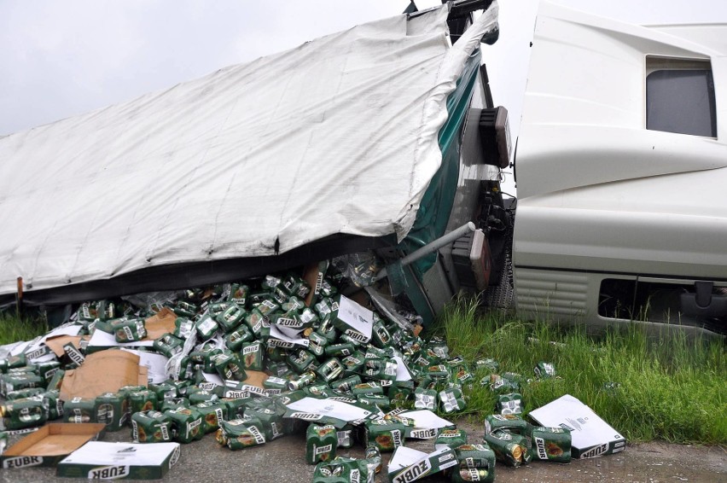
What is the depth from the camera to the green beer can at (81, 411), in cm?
331.8
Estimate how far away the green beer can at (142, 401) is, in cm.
343.0
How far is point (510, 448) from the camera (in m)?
3.010
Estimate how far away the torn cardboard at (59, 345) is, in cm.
428.9
